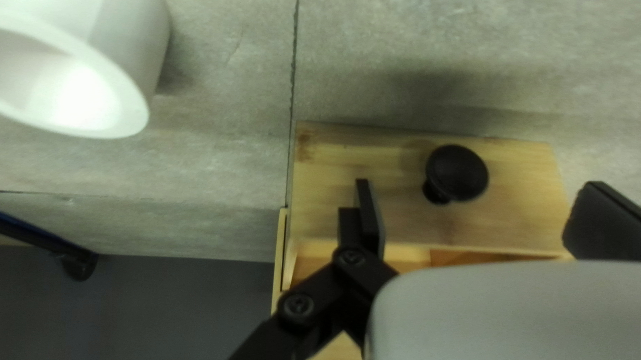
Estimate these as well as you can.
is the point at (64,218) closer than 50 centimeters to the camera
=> yes
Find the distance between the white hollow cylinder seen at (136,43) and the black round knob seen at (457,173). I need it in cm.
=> approximately 13.5 centimeters
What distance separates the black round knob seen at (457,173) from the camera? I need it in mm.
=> approximately 161 millimeters
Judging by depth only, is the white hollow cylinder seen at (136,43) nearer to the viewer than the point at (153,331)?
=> yes
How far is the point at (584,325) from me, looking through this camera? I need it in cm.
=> approximately 6.7 centimeters
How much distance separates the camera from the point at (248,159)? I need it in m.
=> approximately 0.248 meters
